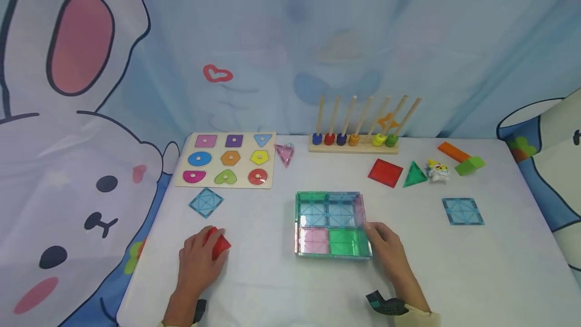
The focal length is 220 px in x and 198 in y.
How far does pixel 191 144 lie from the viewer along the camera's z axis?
73.7cm

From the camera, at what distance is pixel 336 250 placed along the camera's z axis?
1.727 feet

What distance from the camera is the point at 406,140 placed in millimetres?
656

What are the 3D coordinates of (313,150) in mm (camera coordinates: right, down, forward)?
(97, -44, 678)

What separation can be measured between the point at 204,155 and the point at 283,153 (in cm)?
25.8

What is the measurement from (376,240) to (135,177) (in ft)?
1.858

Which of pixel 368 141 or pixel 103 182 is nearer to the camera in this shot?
pixel 103 182

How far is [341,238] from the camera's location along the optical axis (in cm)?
54.1

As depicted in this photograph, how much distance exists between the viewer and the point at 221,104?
2.066 ft

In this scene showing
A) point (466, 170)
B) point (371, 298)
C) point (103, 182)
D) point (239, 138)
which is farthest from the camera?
point (239, 138)

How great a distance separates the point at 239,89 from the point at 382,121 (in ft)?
1.294

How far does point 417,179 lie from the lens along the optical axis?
0.597 metres

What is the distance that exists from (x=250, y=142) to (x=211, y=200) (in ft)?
0.768

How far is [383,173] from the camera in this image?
24.26 inches

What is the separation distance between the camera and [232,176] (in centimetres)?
66.0

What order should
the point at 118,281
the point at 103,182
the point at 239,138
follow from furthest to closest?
1. the point at 239,138
2. the point at 118,281
3. the point at 103,182

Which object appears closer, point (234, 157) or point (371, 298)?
point (371, 298)

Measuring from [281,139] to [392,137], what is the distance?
0.330 meters

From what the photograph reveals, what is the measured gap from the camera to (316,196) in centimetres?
57.5

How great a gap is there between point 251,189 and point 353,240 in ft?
1.022

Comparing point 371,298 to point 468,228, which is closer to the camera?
point 371,298

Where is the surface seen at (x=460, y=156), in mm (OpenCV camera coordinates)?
(494, -19, 604)

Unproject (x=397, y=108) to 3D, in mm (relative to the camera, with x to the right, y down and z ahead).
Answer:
(288, -151, 545)
